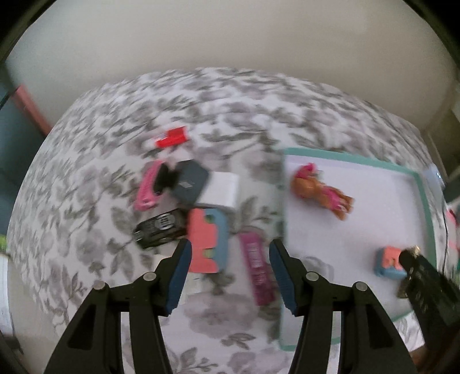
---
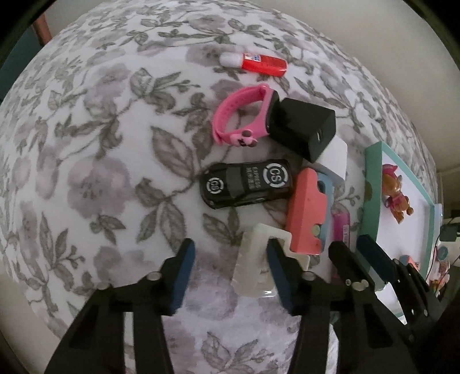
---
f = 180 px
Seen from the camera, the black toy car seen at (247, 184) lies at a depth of 4.6 inches.
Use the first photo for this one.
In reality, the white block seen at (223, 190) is 1.5 inches wide.
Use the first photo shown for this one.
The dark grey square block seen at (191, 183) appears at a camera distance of 7.1 inches.
